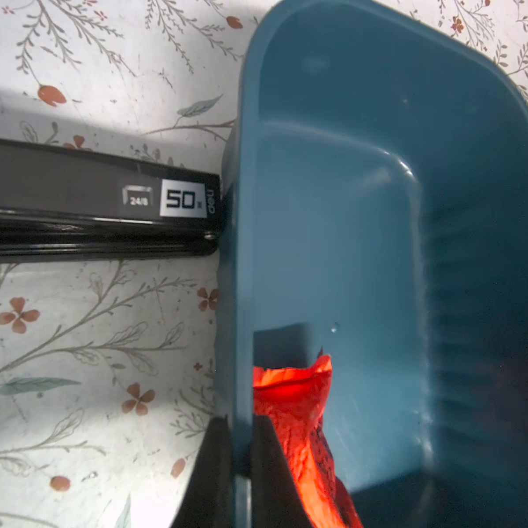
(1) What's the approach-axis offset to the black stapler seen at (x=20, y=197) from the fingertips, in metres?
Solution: 0.029
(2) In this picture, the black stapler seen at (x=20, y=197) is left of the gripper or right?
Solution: left
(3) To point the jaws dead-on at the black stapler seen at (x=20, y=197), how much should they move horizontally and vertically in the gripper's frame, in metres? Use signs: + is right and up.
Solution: (-0.067, 0.064)
